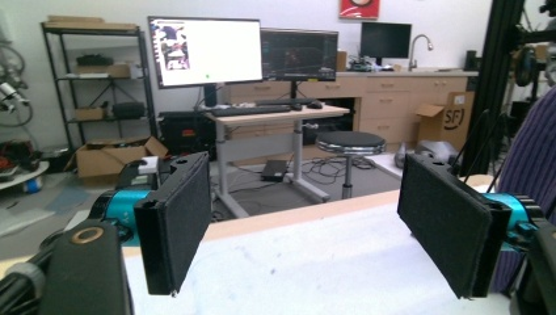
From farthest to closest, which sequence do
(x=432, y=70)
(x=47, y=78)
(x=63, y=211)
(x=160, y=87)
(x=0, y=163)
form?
(x=432, y=70) → (x=47, y=78) → (x=0, y=163) → (x=63, y=211) → (x=160, y=87)

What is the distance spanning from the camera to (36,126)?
2.538m

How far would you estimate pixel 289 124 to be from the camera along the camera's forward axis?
255.1 cm

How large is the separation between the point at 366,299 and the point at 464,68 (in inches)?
159.50

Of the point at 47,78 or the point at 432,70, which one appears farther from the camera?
the point at 432,70

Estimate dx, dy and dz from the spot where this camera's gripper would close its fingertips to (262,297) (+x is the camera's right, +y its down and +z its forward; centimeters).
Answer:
(-2.6, 14.4, 19.3)

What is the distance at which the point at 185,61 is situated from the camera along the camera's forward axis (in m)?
1.540

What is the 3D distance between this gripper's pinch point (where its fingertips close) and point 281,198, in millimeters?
1915

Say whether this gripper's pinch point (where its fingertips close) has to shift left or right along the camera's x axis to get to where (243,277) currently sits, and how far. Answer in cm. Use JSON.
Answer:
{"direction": "left", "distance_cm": 5.1}

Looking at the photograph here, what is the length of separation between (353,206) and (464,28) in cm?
385.6

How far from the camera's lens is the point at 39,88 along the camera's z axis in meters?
2.489

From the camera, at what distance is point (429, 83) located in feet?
9.710

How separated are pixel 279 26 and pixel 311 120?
106.2 centimetres

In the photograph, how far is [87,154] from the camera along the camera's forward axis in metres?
2.158

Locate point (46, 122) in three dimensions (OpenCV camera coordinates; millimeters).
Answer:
(-2098, -312, 2555)

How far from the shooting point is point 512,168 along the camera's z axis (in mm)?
293

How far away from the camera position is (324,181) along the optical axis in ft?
7.536

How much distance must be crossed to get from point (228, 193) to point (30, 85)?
80.39 inches

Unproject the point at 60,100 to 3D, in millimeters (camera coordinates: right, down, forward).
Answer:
(-1802, -471, 2341)

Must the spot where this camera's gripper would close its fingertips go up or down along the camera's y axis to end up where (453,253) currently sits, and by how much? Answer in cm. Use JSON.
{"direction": "down", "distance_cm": 1.9}

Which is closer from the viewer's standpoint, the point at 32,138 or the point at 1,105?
the point at 1,105

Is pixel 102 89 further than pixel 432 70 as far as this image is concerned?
No

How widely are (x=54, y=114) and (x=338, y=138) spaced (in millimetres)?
2643

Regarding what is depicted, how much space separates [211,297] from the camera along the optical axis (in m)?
0.307

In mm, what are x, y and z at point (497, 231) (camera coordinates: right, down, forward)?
(52, 18, 67)

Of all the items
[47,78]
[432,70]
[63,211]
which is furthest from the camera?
[432,70]

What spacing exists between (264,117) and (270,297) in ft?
3.982
